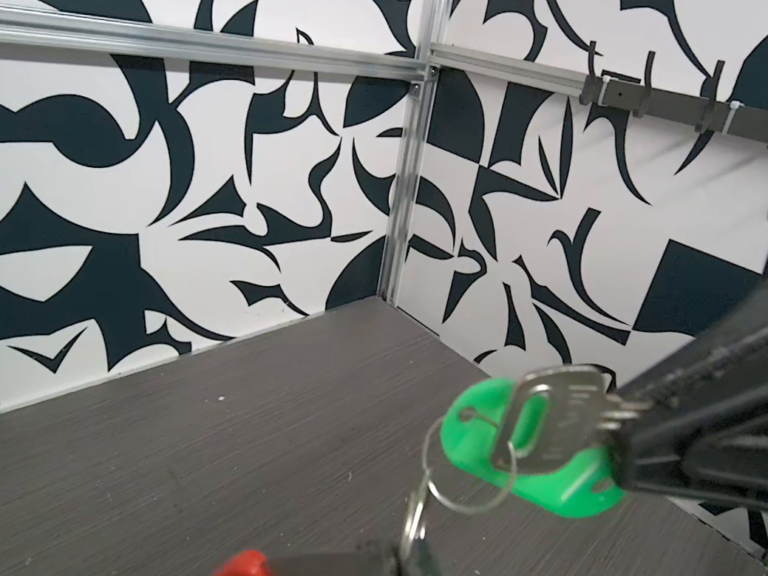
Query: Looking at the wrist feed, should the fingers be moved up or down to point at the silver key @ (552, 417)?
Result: up
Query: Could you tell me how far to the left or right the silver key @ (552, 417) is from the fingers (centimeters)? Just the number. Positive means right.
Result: 3.2
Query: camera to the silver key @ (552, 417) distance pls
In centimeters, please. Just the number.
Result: 9.7
